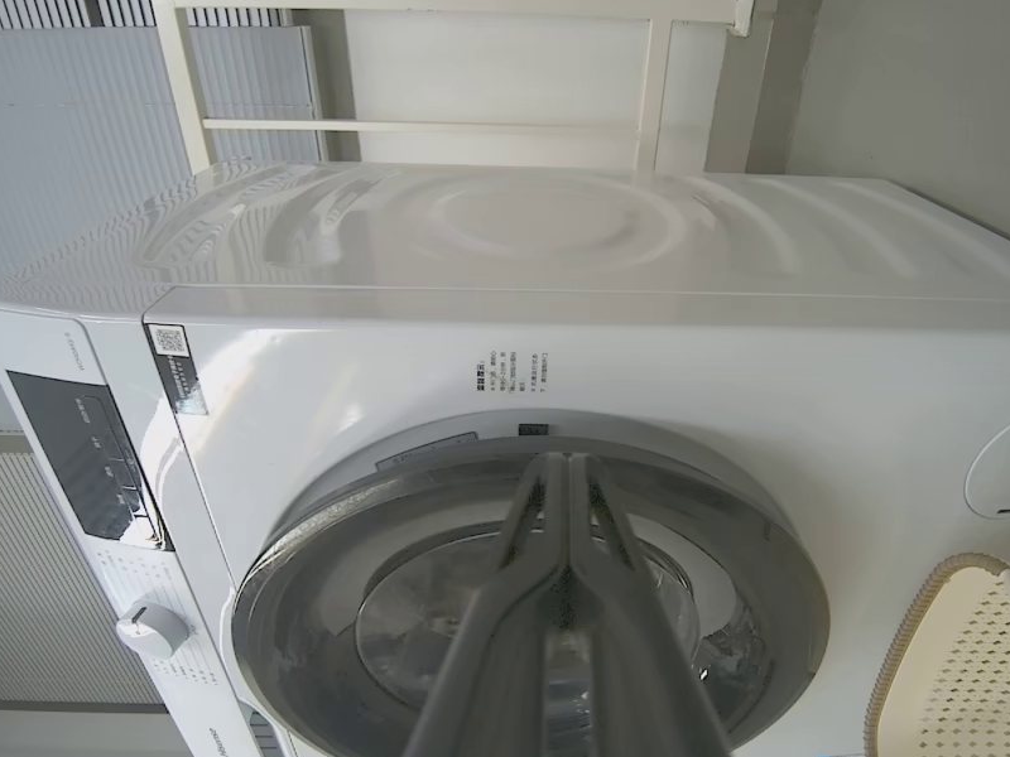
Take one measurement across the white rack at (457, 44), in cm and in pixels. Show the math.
Physical size ~ 72.8 cm
Endpoints: (160, 44), (669, 44)
Apparent size = 669 - 160 = 509 px
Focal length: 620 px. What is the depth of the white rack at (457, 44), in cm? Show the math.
Distance from the camera = focal length * physical size / apparent size = 620 * 72.8 / 509 = 88.7 cm
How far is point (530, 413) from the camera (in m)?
0.392
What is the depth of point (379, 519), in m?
0.386
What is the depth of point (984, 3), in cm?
56.0
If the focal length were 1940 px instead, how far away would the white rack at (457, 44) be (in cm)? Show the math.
Distance from the camera = focal length * physical size / apparent size = 1940 * 72.8 / 509 = 277.5 cm
